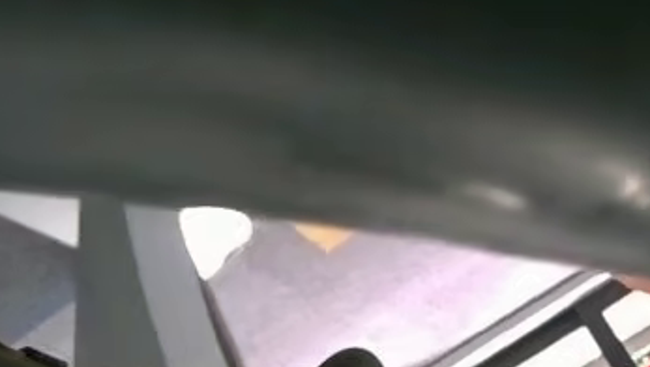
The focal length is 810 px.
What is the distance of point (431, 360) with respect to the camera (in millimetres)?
3286

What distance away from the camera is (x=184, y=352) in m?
1.355

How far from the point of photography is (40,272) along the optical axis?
1.814 meters

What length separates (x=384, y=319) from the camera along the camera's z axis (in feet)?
9.085

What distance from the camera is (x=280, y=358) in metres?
2.649

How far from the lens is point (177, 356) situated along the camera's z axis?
4.349 ft

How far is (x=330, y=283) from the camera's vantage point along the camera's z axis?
238.9cm

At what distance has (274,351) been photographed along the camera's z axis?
8.522ft

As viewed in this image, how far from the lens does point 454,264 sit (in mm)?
2657
